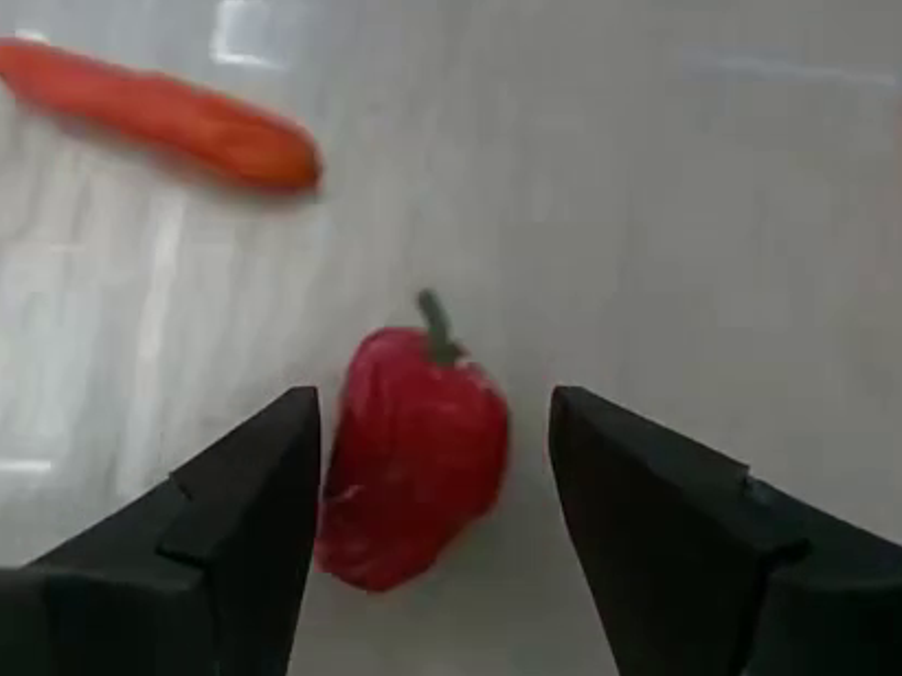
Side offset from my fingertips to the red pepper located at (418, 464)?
left: 0.3 cm
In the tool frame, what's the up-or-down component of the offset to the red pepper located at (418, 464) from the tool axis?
down: 0.1 cm
